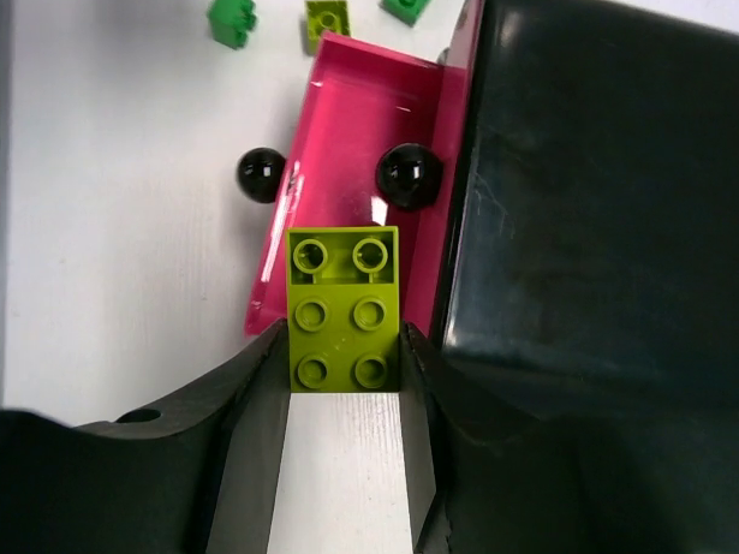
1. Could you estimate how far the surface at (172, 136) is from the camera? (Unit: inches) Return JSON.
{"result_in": 13.7}
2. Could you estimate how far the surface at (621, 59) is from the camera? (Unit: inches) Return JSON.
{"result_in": 7.5}
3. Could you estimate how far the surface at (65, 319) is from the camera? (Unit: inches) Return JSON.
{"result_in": 12.8}
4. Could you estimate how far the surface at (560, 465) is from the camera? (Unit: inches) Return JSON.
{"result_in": 1.4}
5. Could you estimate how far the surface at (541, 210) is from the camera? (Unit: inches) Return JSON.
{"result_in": 7.0}
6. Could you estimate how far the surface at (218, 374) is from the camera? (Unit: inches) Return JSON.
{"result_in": 3.9}
